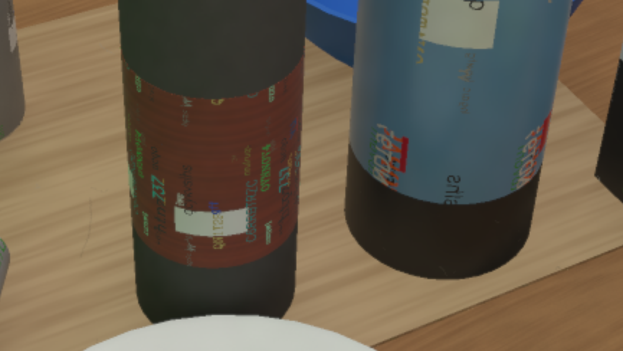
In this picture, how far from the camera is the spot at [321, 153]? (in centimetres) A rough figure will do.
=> 61 cm from the camera.
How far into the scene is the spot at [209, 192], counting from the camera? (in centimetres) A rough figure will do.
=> I'd say 48 cm.
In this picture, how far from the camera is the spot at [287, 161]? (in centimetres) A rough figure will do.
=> I'd say 49 cm.
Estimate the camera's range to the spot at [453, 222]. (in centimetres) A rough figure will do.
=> About 53 cm from the camera.
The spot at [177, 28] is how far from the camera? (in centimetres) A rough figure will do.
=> Roughly 43 cm from the viewpoint.
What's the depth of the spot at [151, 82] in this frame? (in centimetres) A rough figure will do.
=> The spot at [151, 82] sits about 45 cm away.
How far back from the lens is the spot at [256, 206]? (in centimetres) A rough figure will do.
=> It's about 49 cm away.
